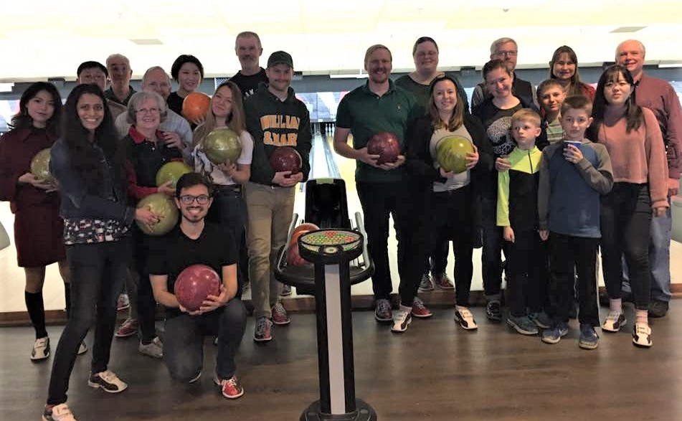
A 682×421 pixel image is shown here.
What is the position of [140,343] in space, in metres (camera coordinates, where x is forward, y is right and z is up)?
(2.03, -0.79, -0.53)

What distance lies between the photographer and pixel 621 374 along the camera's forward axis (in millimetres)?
1751

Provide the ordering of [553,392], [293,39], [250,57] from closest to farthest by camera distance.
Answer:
[553,392]
[250,57]
[293,39]

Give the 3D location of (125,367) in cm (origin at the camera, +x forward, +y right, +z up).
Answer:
(192, -81, -59)

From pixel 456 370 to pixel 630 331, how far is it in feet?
2.66

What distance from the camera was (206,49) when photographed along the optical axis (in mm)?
6844

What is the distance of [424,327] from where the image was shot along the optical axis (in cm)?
219

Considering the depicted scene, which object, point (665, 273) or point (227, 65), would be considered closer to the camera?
point (665, 273)

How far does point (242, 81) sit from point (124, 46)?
16.0 feet

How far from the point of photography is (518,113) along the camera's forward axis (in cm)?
191

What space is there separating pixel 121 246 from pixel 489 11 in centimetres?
483

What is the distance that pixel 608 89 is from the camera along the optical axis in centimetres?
190

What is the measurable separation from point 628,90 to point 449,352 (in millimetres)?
1178

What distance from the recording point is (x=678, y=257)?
2914 millimetres

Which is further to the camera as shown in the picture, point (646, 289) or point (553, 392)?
point (646, 289)

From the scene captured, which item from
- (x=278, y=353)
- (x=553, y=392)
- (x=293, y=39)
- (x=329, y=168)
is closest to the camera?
(x=553, y=392)

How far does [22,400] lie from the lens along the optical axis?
1.70 meters

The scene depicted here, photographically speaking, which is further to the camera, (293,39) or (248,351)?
(293,39)

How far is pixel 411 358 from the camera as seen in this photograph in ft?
6.28

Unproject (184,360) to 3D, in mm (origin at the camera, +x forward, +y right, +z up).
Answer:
(1641, -501, -480)

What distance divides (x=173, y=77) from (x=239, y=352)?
1322mm

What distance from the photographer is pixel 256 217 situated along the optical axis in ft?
6.76

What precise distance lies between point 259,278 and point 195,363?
1.64 ft
